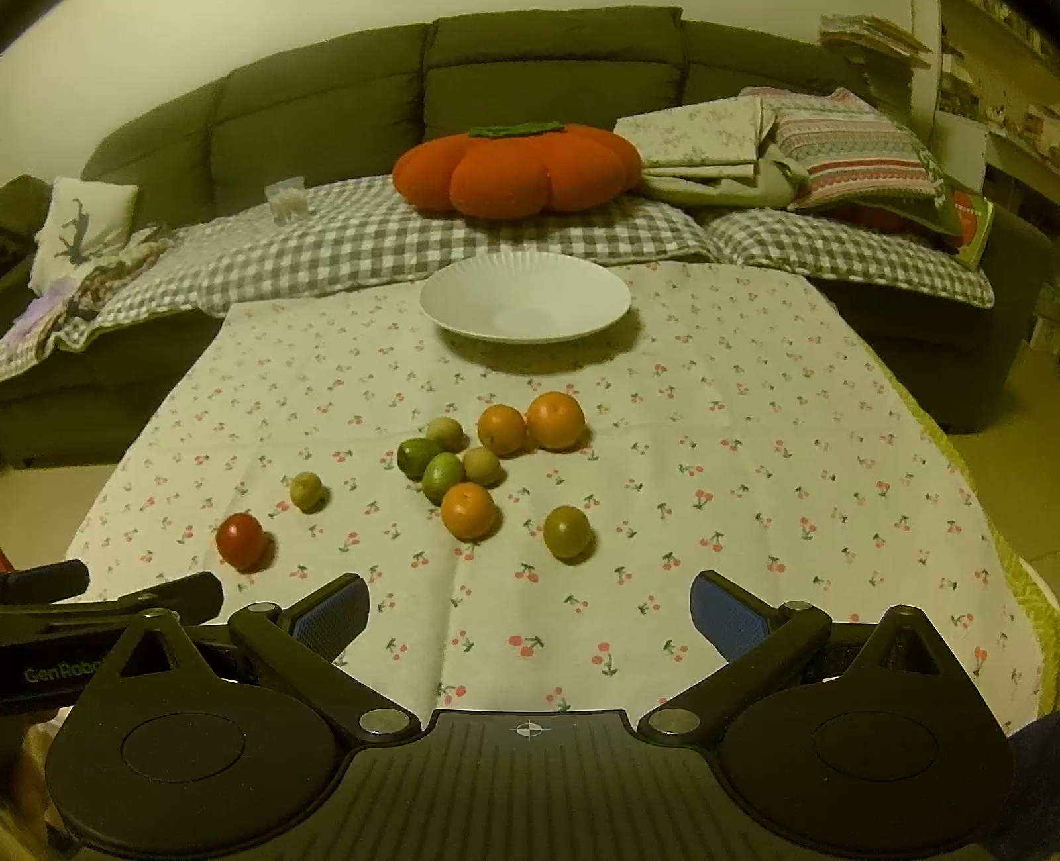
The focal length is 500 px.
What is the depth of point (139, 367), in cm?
65.6
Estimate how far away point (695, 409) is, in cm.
38.4
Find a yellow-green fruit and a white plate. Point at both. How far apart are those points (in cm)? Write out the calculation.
Yellow-green fruit: at (483, 470), depth ≈ 32.8 cm
White plate: at (509, 297), depth ≈ 52.4 cm
Offset in the image plane ≈ 18.4 cm
Depth offset = 52.4 - 32.8 = 19.6 cm
Straight-line distance = √(offset in the image plane² + depth offset²) = √(18.4² + 19.6²) = 26.9 cm
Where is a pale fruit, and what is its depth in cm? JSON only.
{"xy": [443, 428], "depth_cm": 35.4}
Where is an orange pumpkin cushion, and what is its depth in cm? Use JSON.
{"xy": [505, 175], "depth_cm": 53.9}
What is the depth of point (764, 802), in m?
0.04
